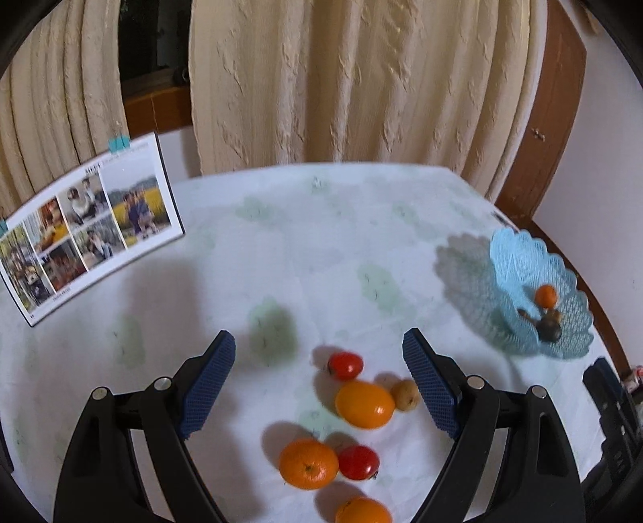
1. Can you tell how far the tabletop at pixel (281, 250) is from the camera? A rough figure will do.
29 cm
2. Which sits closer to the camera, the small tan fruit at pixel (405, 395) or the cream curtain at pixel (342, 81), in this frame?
the small tan fruit
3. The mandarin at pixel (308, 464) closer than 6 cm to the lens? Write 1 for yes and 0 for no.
0
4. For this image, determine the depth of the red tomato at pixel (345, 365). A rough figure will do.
18 cm
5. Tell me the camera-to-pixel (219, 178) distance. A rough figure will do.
35 cm
